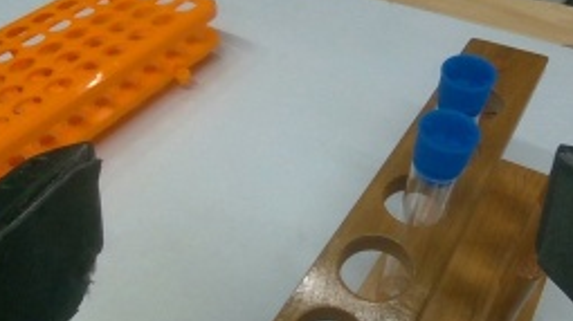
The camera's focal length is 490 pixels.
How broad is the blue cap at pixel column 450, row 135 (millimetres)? Looks like 15 millimetres.
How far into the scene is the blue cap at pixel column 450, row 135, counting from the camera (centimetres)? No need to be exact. Around 14 centimetres.
